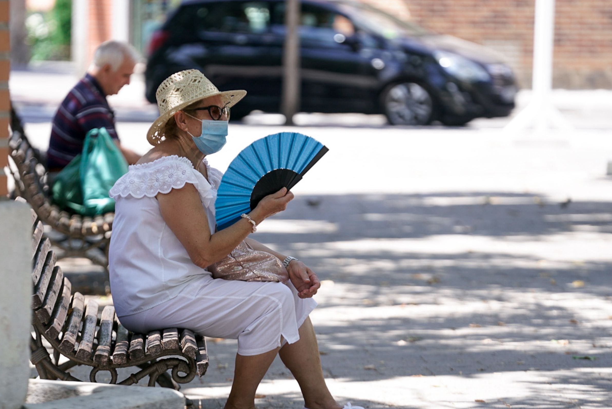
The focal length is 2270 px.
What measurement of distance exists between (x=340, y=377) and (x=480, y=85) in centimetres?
2255

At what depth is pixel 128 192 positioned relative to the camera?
28.7ft

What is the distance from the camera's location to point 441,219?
1952 cm

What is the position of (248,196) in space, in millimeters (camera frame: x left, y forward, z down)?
(220, 8741, -30)

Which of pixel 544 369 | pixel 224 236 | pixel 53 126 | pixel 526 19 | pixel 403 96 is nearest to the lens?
pixel 224 236

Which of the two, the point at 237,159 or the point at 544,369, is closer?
the point at 237,159

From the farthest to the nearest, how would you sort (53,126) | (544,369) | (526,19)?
(526,19) > (53,126) > (544,369)

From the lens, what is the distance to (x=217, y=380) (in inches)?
422

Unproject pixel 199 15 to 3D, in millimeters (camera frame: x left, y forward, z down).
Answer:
(1664, 35341, -2951)

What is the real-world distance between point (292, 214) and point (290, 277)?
1096 cm

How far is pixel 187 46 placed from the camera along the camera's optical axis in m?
35.2

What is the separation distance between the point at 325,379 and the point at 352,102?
23498 millimetres

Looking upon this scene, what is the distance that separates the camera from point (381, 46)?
3348cm

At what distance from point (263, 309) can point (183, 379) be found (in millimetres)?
477

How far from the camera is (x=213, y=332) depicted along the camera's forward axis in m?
8.87

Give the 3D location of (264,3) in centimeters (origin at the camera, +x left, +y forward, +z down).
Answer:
(65, 3560, -316)

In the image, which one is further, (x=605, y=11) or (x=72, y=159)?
(x=605, y=11)

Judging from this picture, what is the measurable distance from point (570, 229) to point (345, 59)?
15601mm

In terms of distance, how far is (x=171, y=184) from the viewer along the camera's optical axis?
851 cm

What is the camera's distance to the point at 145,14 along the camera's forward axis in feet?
175

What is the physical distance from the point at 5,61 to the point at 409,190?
1567 centimetres

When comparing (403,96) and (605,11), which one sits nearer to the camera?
(403,96)

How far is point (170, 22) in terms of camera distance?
35.4 meters
